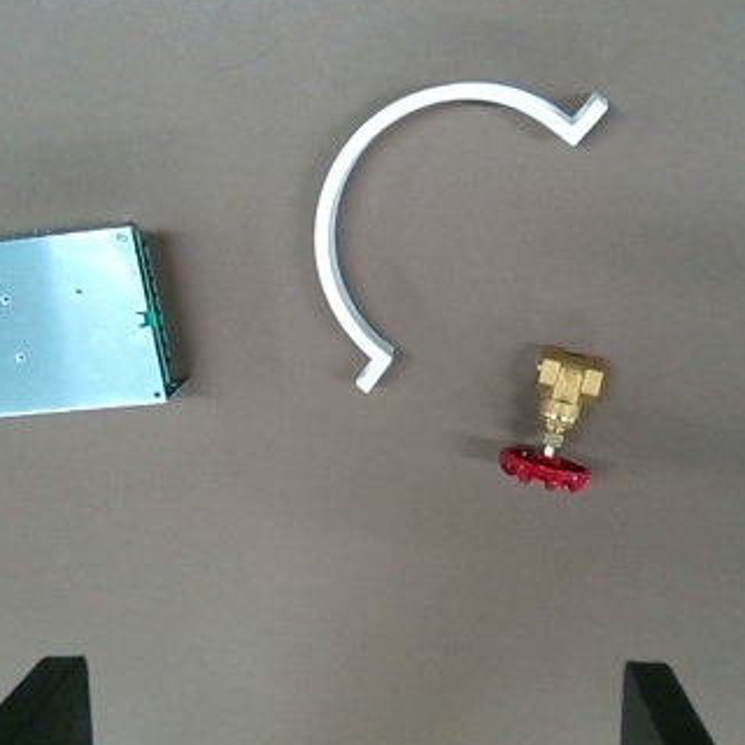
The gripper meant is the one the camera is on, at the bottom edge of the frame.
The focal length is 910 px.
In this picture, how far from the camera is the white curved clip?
0.450 meters.
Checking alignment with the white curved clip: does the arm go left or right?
Right.
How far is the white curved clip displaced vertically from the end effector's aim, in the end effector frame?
Up 0.157 meters.
